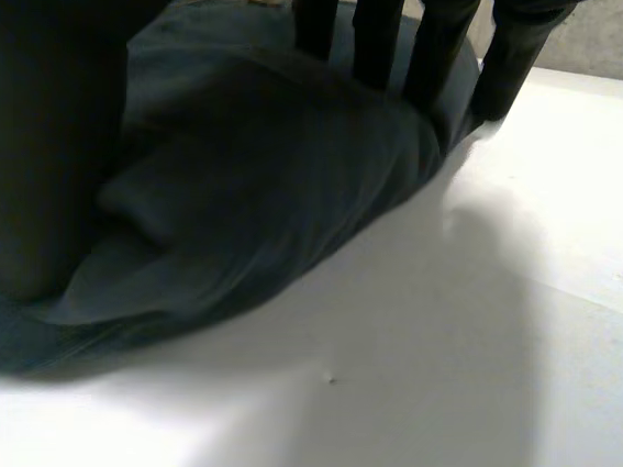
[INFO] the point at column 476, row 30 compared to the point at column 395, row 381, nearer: the point at column 395, row 381
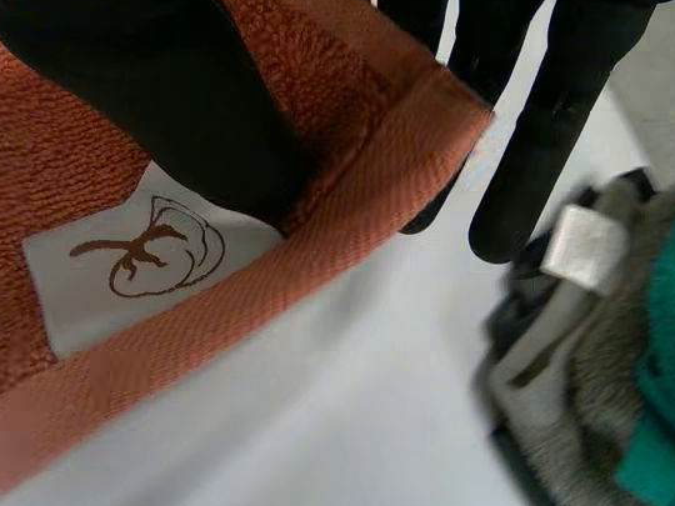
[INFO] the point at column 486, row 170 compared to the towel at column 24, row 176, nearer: the towel at column 24, row 176
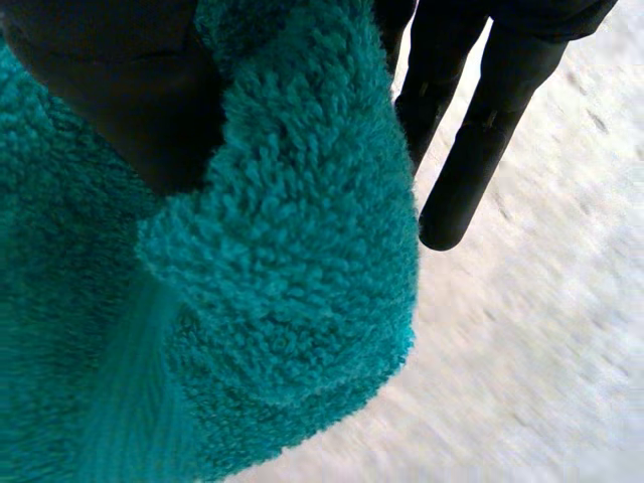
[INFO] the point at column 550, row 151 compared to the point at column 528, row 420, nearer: the point at column 528, row 420
